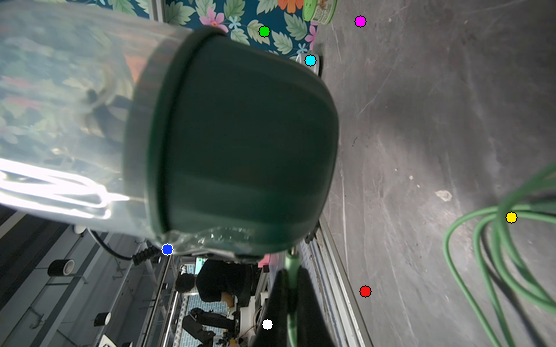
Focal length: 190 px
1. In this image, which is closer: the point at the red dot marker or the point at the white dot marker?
The point at the white dot marker is closer to the camera.
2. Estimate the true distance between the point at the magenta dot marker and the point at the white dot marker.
About 39.6 centimetres, straight-line.
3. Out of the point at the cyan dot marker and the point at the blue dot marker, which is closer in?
The point at the blue dot marker is in front.
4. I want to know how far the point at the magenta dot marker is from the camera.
It's 32.0 centimetres away.
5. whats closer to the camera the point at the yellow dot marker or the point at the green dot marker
The point at the yellow dot marker is closest.
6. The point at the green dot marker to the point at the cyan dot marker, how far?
~19.7 centimetres
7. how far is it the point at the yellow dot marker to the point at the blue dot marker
roughly 19.9 centimetres
